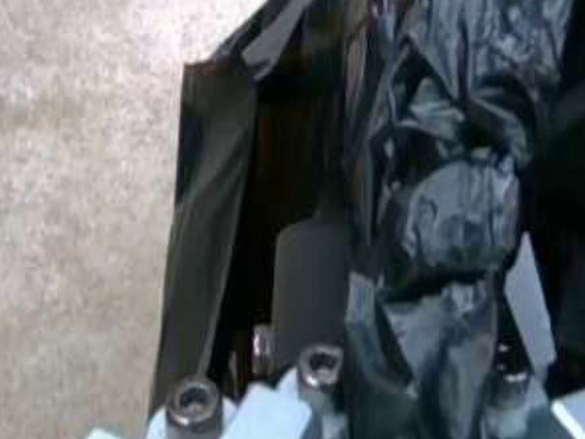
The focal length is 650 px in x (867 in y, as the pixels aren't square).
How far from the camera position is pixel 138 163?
502 millimetres

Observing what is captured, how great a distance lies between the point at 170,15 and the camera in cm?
57.8

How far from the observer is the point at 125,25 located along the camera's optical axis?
0.559 metres

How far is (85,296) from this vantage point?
44.3cm

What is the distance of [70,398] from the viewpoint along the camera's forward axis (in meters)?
0.412

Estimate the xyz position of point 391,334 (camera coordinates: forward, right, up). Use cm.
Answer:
(9.3, 1.4, -1.2)

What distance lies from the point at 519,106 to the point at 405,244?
2.4 cm

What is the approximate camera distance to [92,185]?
482 mm

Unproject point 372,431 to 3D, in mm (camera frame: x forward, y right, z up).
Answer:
(93, 11, -23)

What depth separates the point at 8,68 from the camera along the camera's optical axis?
0.506 m

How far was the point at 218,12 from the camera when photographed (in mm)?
596

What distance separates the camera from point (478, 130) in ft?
0.311

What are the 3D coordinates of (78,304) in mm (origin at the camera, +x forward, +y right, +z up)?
(440, -144, -43)
